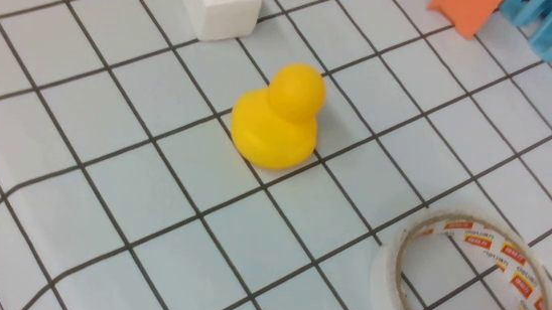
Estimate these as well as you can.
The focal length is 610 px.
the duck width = 4 centimeters
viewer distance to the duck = 31 centimeters
